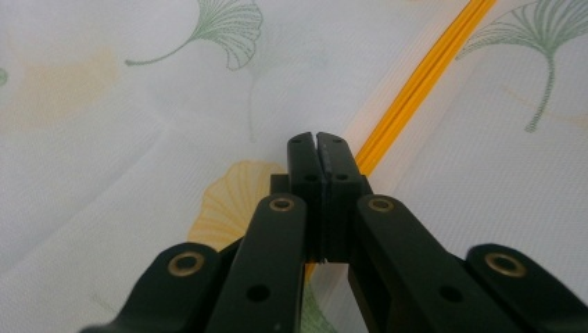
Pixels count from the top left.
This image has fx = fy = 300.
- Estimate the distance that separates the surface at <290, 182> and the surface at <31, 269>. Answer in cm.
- 9.5 cm.
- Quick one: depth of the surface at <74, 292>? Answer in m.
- 0.099 m.
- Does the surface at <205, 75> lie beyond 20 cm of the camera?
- No.
